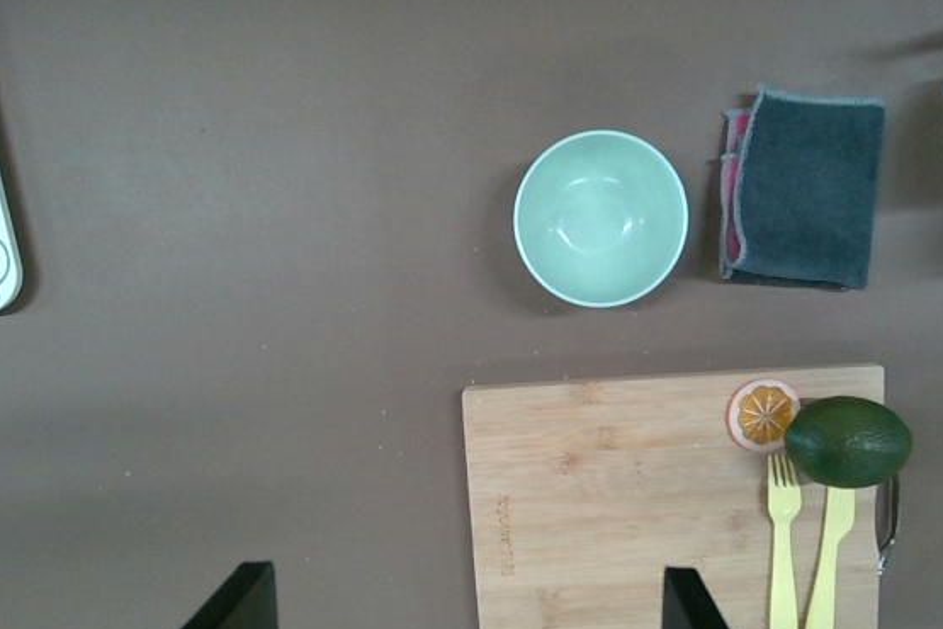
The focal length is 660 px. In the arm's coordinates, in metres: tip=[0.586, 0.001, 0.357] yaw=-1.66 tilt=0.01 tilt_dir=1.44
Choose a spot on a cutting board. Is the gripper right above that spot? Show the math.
Cutting board: pixel (607, 483)
Going straight down, the gripper lands at: (505, 366)
Offset right in the picture ≈ 0.080 m
Offset up in the picture ≈ -0.092 m
Picture right, in the arm's axes = (cos(yaw), sin(yaw)) = (cos(-1.66), sin(-1.66)) = (-0.089, -0.996)
Picture up, in the arm's axes = (-sin(yaw), cos(yaw)) = (0.996, -0.089)
Move = offset right × picture right + offset up × picture up = 0.080 × (-0.089, -0.996) + (-0.092) × (0.996, -0.089) = (-0.099, -0.071) m
Goal = tip + move = (0.586, 0.001) + (-0.099, -0.071) = (0.487, -0.070) m
Length of the move = √((-0.099)² + (-0.071)²) = 0.122 m
Lined up (within 0.02 m)? 0.122 ≥ 0.02, so no
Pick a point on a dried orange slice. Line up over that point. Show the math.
Dried orange slice: pixel (762, 408)
Going straight down, the gripper lands at: (505, 366)
Offset right in the picture ≈ 0.198 m
Offset up in the picture ≈ -0.033 m
Picture right, in the arm's axes = (cos(yaw), sin(yaw)) = (cos(-1.66), sin(-1.66)) = (-0.089, -0.996)
Picture up, in the arm's axes = (-sin(yaw), cos(yaw)) = (0.996, -0.089)
Move = offset right × picture right + offset up × picture up = 0.198 × (-0.089, -0.996) + (-0.033) × (0.996, -0.089) = (-0.050, -0.194) m
Goal = tip + move = (0.586, 0.001) + (-0.050, -0.194) = (0.536, -0.193) m
Length of the move = √((-0.050)² + (-0.194)²) = 0.200 m
Lined up already (within 0.02 m)? 0.200 ≥ 0.02, so no
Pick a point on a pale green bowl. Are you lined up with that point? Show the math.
Pale green bowl: pixel (600, 203)
Going straight down, the gripper lands at: (505, 366)
Offset right in the picture ≈ 0.073 m
Offset up in the picture ≈ 0.124 m
Picture right, in the arm's axes = (cos(yaw), sin(yaw)) = (cos(-1.66), sin(-1.66)) = (-0.089, -0.996)
Picture up, in the arm's axes = (-sin(yaw), cos(yaw)) = (0.996, -0.089)
Move = offset right × picture right + offset up × picture up = 0.073 × (-0.089, -0.996) + 0.124 × (0.996, -0.089) = (0.117, -0.084) m
Goal = tip + move = (0.586, 0.001) + (0.117, -0.084) = (0.703, -0.083) m
Length of the move = √(0.117² + (-0.084)²) = 0.144 m
Lined up (within 0.02 m)? 0.144 ≥ 0.02, so no
